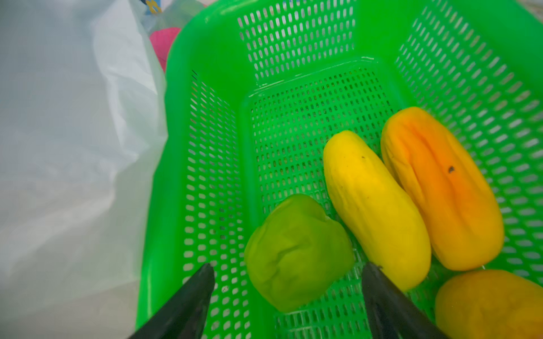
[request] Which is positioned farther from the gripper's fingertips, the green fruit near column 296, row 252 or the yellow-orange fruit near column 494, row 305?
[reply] the yellow-orange fruit
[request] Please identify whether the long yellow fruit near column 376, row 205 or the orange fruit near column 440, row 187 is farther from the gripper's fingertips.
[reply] the orange fruit
